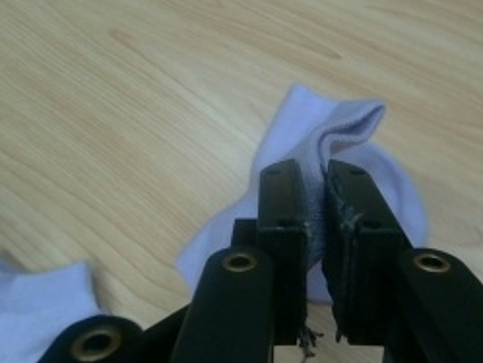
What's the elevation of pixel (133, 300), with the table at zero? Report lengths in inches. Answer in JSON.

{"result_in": 0.0}

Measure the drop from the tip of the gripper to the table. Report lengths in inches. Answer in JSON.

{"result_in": 3.6}

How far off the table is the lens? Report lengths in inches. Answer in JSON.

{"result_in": 7.7}

